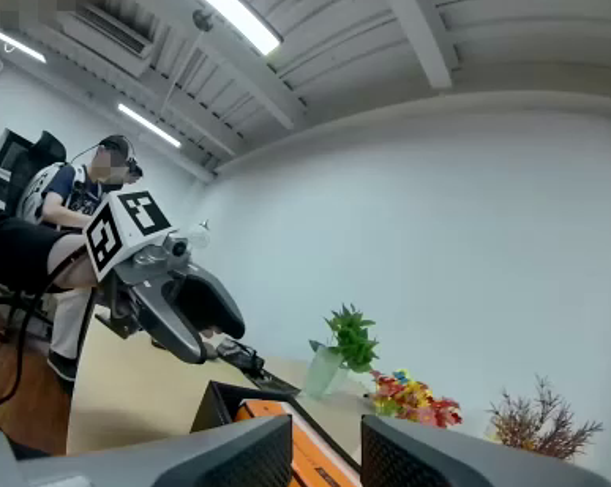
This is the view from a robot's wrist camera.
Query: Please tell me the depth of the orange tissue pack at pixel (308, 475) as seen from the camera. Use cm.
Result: Approximately 13.8 cm.
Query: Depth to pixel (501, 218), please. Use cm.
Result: Approximately 91.6 cm.
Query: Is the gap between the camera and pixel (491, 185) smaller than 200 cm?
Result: Yep.
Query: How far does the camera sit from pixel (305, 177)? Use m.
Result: Approximately 2.264 m.
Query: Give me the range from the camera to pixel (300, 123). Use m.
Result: Approximately 2.707 m.
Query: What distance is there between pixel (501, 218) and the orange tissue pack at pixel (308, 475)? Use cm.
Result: Approximately 123.8 cm.
